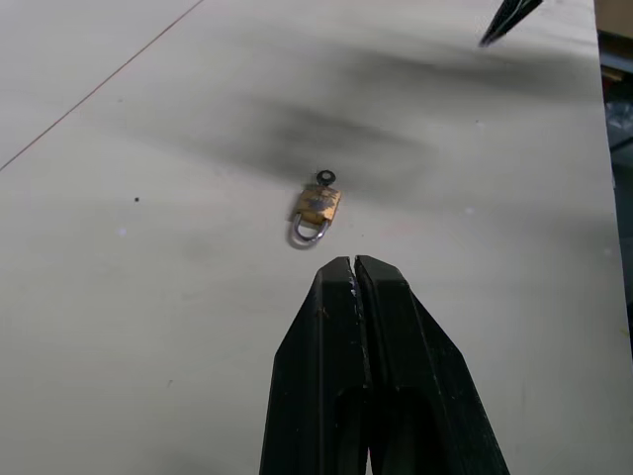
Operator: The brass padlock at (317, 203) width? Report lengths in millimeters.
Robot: 22 millimeters.
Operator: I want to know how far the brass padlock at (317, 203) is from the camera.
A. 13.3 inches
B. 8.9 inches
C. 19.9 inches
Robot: B
